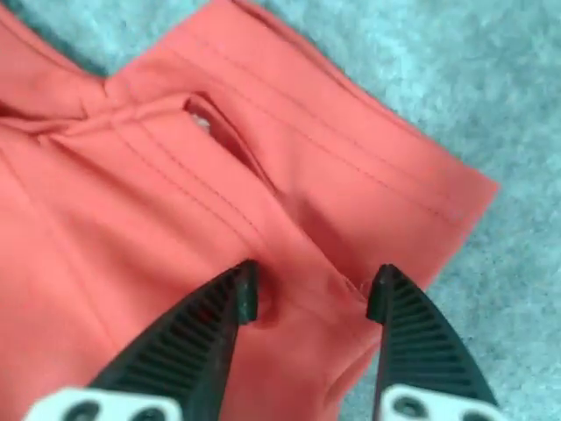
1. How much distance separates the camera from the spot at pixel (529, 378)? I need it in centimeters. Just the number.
15.8
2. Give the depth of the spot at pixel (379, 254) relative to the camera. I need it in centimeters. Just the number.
12.7
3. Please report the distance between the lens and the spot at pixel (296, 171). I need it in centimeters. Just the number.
11.7
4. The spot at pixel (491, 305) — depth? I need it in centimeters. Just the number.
14.4
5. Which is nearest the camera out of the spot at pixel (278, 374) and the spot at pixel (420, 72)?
spot at pixel (420, 72)
